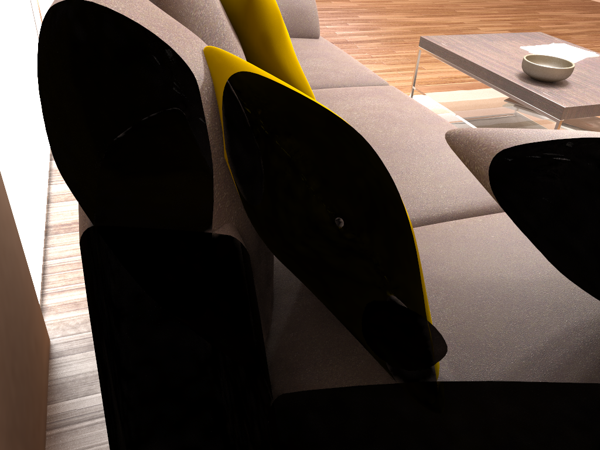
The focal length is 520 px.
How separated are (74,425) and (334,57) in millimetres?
1883

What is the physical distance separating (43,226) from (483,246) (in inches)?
67.5

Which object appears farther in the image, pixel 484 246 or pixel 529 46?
pixel 529 46

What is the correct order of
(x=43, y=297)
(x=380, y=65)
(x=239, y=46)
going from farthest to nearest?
(x=380, y=65)
(x=43, y=297)
(x=239, y=46)

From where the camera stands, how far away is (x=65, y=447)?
134 centimetres

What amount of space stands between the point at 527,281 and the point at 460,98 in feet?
6.90

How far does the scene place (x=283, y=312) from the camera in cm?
102

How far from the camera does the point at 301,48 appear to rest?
252 cm

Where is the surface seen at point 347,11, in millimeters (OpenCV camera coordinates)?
(560, -2503, 6091)

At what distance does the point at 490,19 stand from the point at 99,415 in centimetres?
630

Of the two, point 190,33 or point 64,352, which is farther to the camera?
point 64,352

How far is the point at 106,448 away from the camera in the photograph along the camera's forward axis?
53.1 inches

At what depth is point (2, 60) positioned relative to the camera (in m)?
1.80

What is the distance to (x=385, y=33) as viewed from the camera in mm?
5286

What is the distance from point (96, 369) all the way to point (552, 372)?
4.11 feet

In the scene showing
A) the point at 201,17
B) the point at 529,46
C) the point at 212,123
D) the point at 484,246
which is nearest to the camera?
the point at 212,123

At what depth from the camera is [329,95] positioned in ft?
6.63

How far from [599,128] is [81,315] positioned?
8.43 ft

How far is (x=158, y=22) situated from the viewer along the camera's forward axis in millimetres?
958

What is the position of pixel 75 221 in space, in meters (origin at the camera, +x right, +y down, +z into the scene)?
(-0.95, -0.02, 2.20)

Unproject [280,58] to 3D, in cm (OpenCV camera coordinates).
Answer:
(-6, -56, 173)

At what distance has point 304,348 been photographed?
0.94 meters

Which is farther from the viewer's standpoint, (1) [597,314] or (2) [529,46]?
(2) [529,46]
